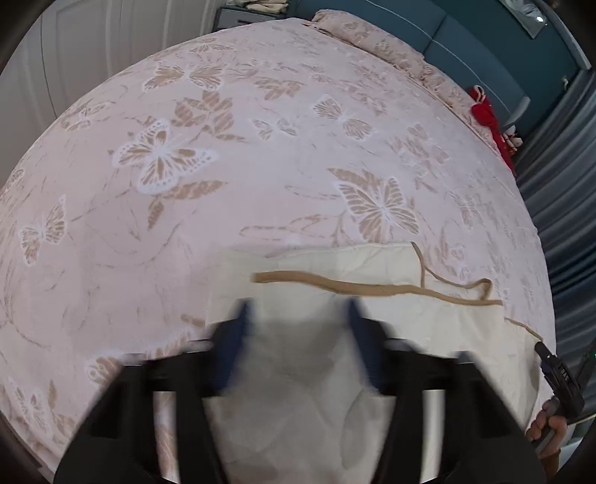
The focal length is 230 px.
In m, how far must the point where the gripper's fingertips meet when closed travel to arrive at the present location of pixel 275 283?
0.06

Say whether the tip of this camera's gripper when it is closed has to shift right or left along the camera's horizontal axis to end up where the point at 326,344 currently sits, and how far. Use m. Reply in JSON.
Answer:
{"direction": "right", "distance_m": 0.024}

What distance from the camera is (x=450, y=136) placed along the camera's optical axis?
0.61m

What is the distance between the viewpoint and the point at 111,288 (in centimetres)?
13.4

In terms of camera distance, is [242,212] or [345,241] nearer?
[242,212]

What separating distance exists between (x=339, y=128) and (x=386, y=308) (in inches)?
11.21

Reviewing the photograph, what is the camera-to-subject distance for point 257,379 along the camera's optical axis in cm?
14.7

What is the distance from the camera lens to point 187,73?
28.3 cm

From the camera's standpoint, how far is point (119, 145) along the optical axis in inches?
7.34

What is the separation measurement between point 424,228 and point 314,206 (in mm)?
180

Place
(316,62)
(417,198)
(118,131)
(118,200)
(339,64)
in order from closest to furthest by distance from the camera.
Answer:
(118,200)
(118,131)
(417,198)
(316,62)
(339,64)

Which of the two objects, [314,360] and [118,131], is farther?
[118,131]

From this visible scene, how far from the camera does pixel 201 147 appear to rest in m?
0.23

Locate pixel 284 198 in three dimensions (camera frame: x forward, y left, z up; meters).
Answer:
(0.236, 0.014, 0.046)

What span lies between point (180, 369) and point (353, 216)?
238mm

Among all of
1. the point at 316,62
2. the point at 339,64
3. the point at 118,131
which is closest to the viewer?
the point at 118,131

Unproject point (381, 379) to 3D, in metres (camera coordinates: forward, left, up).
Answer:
(0.064, -0.029, -0.047)

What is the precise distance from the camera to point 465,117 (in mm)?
957

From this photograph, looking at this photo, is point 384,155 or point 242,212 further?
point 384,155

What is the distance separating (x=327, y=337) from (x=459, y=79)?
6.099 feet

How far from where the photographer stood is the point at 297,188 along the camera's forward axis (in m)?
0.25

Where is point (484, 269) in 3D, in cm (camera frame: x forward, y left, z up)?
(32.8, -35.7, -5.2)

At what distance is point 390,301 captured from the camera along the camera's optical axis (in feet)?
0.68

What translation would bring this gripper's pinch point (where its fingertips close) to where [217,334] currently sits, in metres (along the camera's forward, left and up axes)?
(-0.045, 0.033, -0.003)

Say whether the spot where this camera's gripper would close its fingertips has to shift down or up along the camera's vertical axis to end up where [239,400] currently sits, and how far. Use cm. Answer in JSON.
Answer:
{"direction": "down", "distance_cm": 8.2}

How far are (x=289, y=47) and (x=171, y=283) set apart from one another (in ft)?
2.29

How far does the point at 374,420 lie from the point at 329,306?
12.3 centimetres
